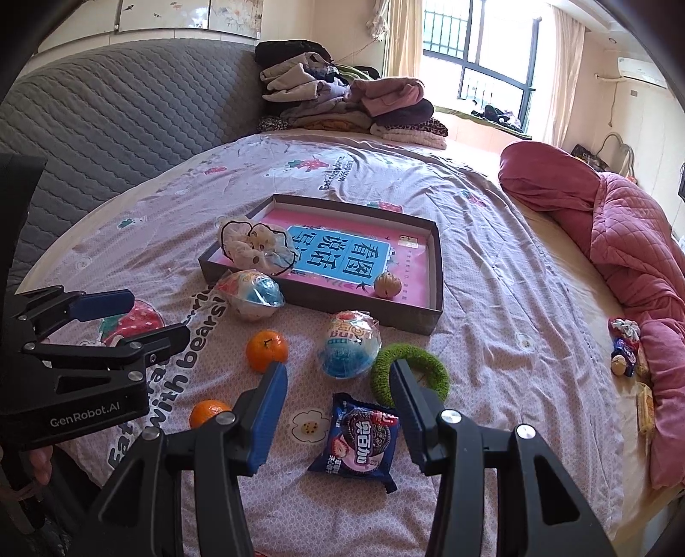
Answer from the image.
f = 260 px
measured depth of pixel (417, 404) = 8.6 centimetres.
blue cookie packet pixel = (357, 433)
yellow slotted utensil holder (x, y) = Can't see any yellow slotted utensil holder.
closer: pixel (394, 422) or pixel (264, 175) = Pixel (394, 422).
